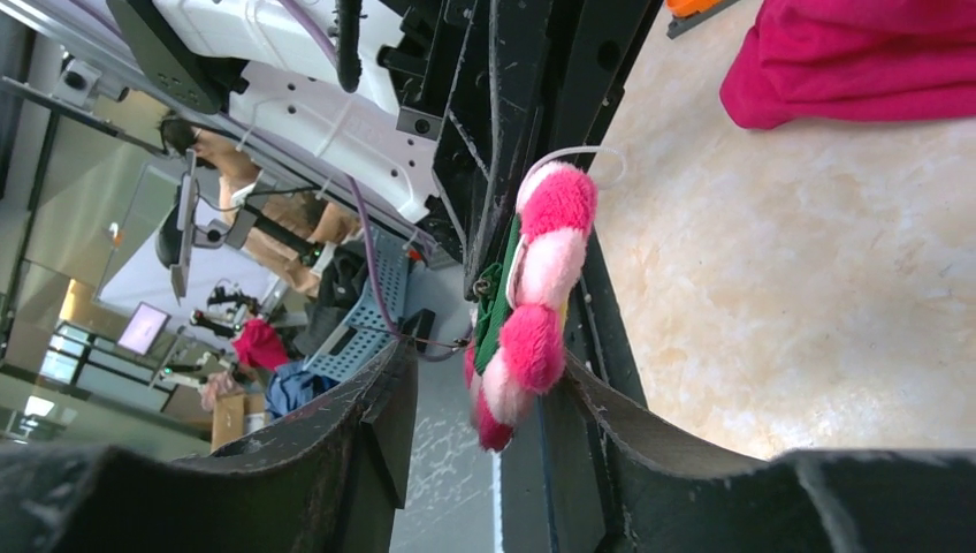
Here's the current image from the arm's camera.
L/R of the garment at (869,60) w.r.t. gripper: right
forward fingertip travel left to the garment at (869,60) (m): 0.212
